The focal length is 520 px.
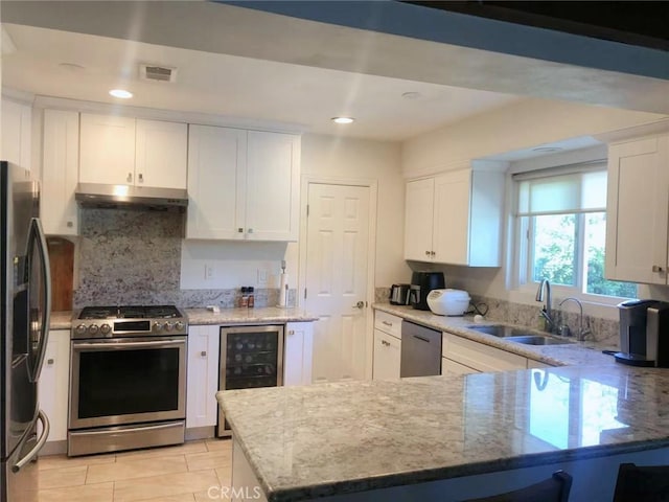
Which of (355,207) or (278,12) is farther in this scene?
(355,207)

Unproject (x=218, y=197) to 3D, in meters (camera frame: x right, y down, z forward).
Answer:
(-0.89, -0.41, 3.97)

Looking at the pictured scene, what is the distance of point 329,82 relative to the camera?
3.06 metres

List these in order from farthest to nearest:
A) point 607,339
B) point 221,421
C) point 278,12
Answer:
point 221,421 > point 607,339 > point 278,12

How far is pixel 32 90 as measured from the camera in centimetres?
339

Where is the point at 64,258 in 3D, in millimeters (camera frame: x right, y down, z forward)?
(-2015, 58, 3850)

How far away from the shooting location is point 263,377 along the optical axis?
12.9 ft

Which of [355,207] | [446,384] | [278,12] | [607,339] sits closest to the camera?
[278,12]

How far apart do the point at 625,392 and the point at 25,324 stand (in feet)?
7.81

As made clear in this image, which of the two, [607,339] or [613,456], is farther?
[607,339]

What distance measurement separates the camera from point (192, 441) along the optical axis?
12.2ft

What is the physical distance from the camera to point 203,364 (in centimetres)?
370

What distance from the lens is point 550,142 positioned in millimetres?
3182

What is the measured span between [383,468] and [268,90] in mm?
2573

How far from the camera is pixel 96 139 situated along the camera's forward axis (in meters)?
3.66

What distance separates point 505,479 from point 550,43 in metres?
1.36

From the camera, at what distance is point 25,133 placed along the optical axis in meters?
3.45

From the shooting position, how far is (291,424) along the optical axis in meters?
1.54

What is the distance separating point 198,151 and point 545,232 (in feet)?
8.76

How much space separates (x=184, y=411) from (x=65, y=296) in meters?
1.24

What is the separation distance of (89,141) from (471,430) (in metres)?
3.28

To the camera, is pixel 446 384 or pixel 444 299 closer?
pixel 446 384

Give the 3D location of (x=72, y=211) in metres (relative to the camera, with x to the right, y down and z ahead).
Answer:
(-1.83, -0.27, 3.61)
